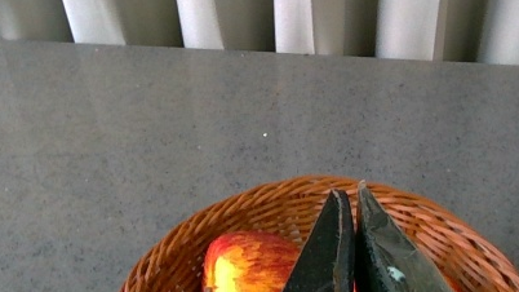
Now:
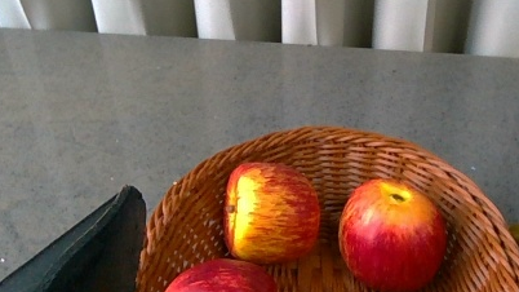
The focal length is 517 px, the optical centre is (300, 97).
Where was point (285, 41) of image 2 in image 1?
[280, 51]
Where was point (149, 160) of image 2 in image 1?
[121, 205]
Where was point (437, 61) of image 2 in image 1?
[448, 72]
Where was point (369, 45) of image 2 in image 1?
[373, 54]
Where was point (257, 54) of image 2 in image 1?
[248, 67]
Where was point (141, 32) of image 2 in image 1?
[119, 42]
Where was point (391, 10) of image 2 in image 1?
[397, 16]
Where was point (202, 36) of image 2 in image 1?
[187, 46]
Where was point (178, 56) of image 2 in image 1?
[160, 70]
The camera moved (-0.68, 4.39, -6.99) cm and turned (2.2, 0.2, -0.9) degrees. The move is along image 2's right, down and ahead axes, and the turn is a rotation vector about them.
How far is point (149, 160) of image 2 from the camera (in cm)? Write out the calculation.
Same point in image 1: (121, 205)
Lens distortion: small
With the camera's turn undone = (121, 205) rotated by (-2.2, -0.2, 0.9) degrees = (116, 223)
Disparity in y = 223 - 160 = 63 px
Pixels from centre = 223 - 97 = 126 px
Depth = (focal length * move down - pixels from centre * move ahead) / disparity = (517 * 4.39 - 126 * (-6.99)) / 63 = (2269.63 - (-880.74)) / 63 = 3150.37 / 63 = 50.0 cm
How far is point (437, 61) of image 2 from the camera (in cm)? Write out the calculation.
Same point in image 1: (448, 72)
Lens distortion: small
With the camera's turn undone = (448, 72) rotated by (-2.2, -0.2, 0.9) degrees = (446, 94)
Disparity in y = 94 - 61 = 33 px
Pixels from centre = 94 - 97 = -3 px
Depth = (focal length * move down - pixels from centre * move ahead) / disparity = (517 * 4.39 - (-3) * (-6.99)) / 33 = (2269.63 - 20.97) / 33 = 2248.66 / 33 = 68.1 cm
